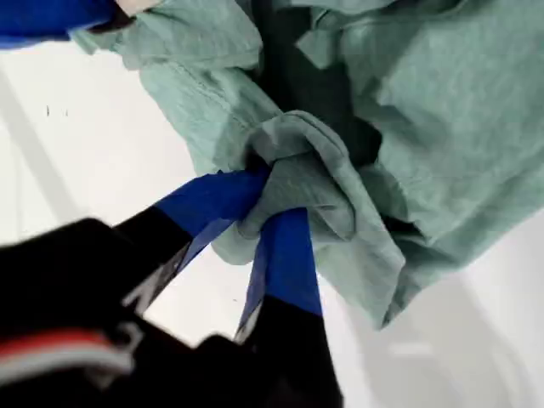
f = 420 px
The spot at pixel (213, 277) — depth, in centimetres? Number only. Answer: 25.8
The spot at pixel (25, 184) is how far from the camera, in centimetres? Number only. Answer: 32.4
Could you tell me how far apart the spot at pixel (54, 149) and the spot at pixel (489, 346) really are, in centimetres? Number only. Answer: 28.8
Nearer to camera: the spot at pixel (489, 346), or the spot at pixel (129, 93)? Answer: spot at pixel (489, 346)
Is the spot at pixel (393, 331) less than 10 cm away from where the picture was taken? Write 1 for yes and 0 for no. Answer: 0
